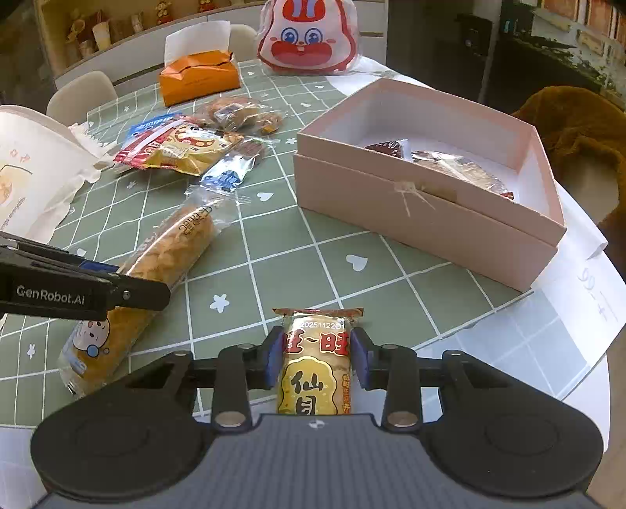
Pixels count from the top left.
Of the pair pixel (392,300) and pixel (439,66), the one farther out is pixel (439,66).
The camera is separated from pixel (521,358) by 15.4 cm.
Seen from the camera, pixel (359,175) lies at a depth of 19.1 cm.
